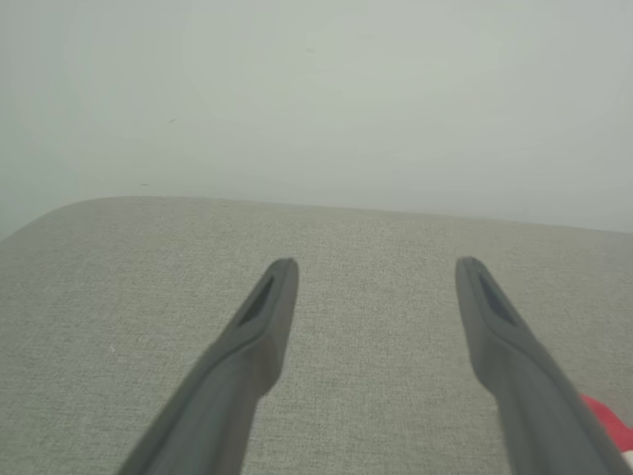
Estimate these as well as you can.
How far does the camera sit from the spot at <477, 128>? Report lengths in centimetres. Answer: 59.5
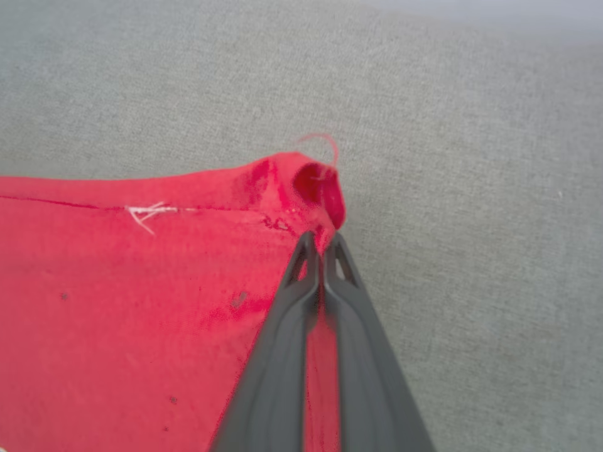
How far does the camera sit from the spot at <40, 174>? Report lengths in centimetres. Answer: 23.8
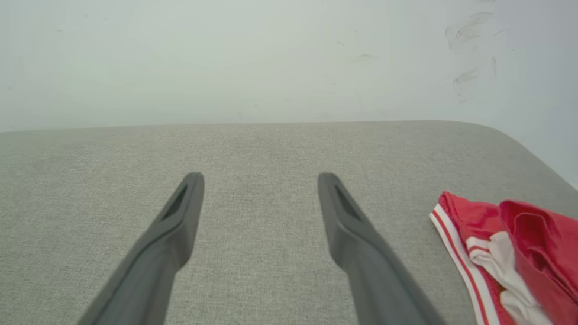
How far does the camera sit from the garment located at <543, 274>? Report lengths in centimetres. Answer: 19.9
